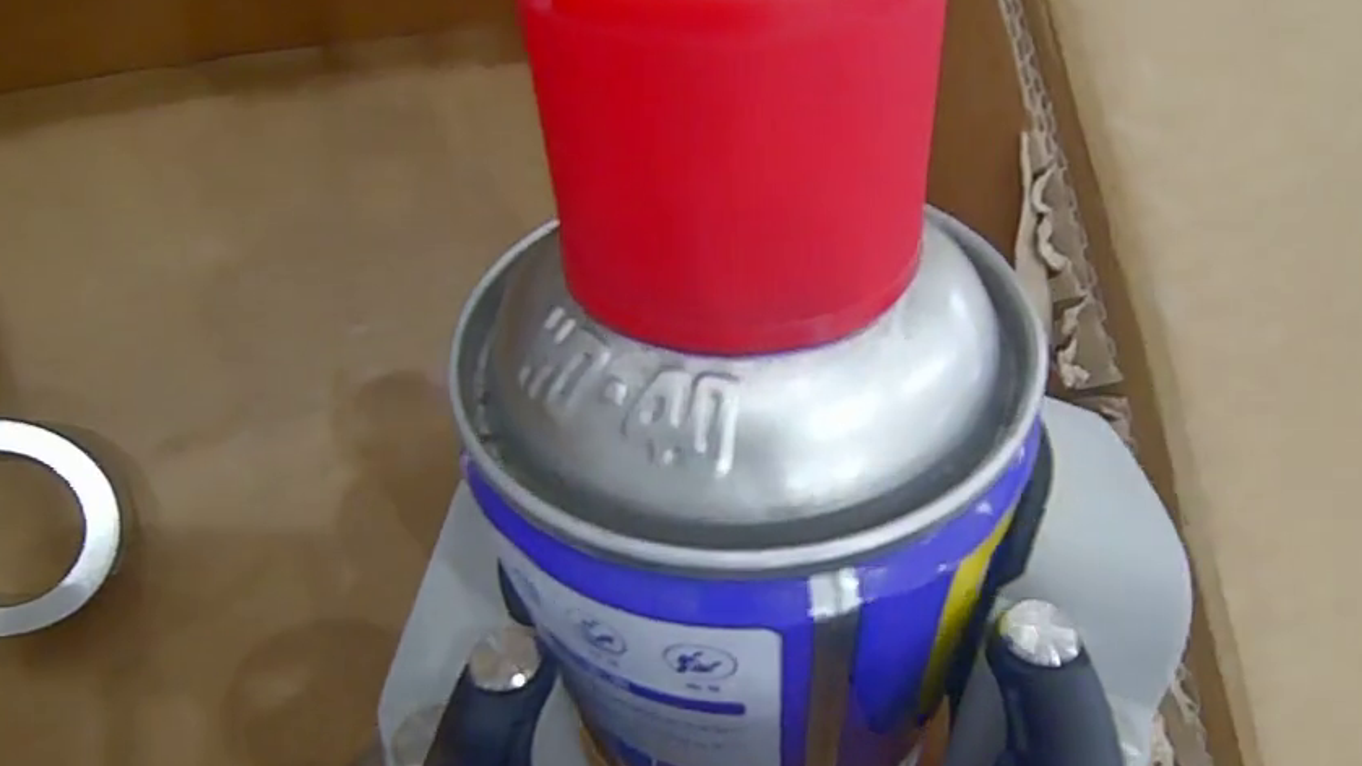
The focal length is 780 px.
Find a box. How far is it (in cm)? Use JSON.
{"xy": [159, 98], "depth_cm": 18.6}
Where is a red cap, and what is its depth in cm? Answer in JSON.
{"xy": [729, 44], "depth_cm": 5.2}
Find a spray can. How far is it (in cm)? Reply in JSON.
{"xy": [744, 401], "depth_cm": 6.8}
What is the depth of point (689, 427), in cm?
6.8
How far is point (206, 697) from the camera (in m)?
0.194
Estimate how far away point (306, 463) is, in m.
0.206
